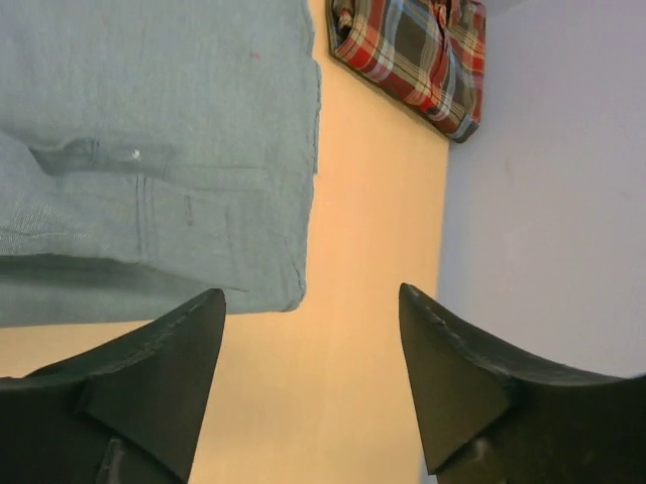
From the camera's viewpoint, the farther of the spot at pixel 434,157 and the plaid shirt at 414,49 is the spot at pixel 434,157.
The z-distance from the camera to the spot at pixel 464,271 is 52.3 cm.
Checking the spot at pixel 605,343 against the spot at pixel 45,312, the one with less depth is the spot at pixel 45,312.
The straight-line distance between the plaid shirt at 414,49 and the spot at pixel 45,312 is 41.6 cm.
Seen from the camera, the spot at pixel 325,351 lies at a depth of 37.0 cm.
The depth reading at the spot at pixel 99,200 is 22.7 cm.
